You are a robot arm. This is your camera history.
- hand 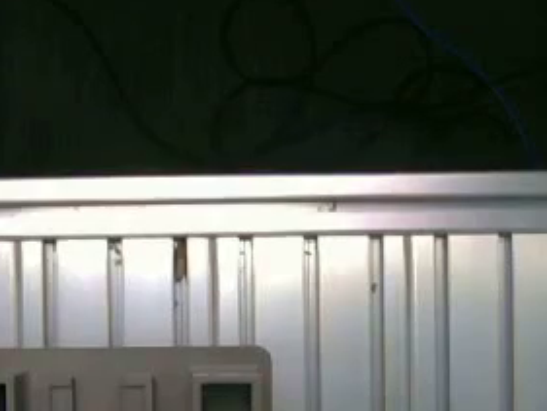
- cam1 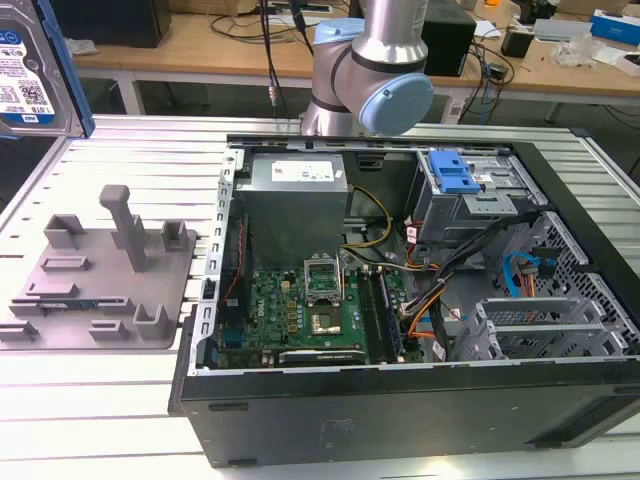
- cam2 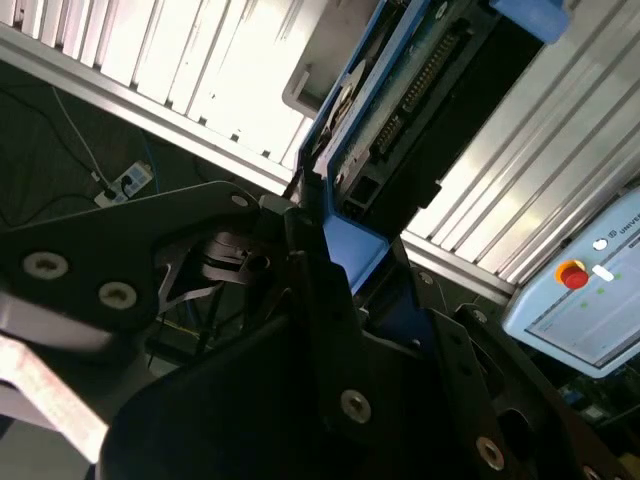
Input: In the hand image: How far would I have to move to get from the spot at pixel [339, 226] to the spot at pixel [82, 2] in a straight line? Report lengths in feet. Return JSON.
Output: {"result_ft": 3.3}
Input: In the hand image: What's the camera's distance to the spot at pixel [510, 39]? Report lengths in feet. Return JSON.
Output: {"result_ft": 4.6}
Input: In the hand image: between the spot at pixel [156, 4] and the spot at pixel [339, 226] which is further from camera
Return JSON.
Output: {"result": "spot at pixel [156, 4]"}
